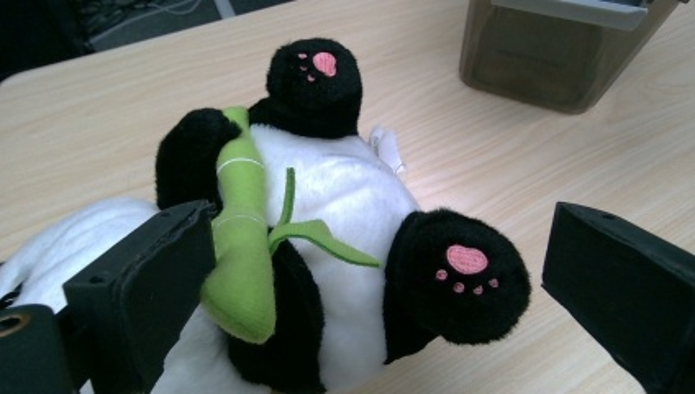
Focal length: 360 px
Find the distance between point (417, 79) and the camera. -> 36.1 cm
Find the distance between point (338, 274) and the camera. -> 13.4 cm
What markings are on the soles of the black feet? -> Each sole has a pink paw print made of one large pad and several small toe dots.
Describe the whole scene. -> A black and white plush panda lies on its back on a pale wooden table, with a green fabric bamboo stalk against its body. Dark gripper jaws reach in from the left and right sides. A translucent, brownish-grey plastic container stands near the top right, and some cables are visible beyond the table's edge.
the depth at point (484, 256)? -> 11.8 cm
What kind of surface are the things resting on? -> They are resting on a light wood-grain tabletop.
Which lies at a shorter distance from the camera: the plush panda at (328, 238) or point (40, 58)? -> The plush panda at (328, 238)
